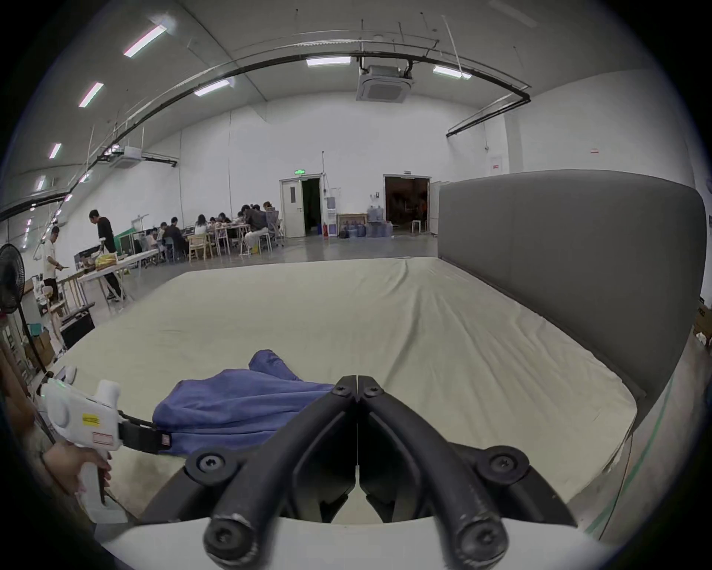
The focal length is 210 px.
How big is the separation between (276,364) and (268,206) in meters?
5.858

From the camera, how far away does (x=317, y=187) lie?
6675 mm

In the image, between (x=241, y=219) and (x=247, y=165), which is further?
(x=247, y=165)

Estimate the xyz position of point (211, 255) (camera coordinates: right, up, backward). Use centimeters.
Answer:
(-395.0, 79.6, -485.8)

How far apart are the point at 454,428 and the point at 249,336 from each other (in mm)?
560

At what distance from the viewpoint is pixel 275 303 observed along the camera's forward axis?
776 millimetres

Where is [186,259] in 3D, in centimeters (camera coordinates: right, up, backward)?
(-488.9, 74.6, -479.4)

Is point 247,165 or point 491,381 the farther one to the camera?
point 247,165

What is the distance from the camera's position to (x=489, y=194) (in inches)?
30.04

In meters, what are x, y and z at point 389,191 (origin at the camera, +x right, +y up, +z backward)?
(1.184, 3.317, -6.941)

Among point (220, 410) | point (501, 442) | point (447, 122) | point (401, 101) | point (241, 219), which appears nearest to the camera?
point (501, 442)

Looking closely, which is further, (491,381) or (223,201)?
(223,201)

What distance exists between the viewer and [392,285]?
0.911 m

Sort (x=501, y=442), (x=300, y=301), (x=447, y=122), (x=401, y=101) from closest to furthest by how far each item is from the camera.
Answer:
(x=501, y=442) → (x=300, y=301) → (x=401, y=101) → (x=447, y=122)

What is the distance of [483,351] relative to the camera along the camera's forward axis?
444 millimetres

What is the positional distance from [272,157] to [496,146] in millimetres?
8071

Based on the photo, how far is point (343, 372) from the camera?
42.6 cm

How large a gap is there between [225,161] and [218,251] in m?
3.847

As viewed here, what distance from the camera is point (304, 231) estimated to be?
708.7 cm

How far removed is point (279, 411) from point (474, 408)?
332mm

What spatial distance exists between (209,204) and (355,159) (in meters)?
5.589

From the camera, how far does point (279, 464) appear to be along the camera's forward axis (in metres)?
0.078

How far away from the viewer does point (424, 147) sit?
6.138 metres
